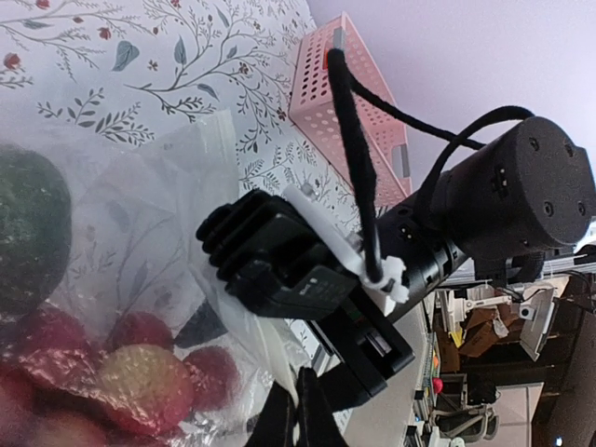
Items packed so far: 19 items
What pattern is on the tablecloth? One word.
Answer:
Floral
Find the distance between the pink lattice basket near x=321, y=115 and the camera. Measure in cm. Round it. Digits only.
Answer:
37
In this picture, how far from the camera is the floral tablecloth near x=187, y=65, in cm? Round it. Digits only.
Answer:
25
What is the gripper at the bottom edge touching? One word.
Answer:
Bag
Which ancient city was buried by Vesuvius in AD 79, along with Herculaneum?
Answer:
Pompeii
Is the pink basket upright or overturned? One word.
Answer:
Upright
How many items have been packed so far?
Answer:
19 items have been packed so far.
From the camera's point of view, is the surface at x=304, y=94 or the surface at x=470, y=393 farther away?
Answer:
surface at x=470, y=393
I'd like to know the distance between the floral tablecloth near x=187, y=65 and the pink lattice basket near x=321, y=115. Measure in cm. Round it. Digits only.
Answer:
17
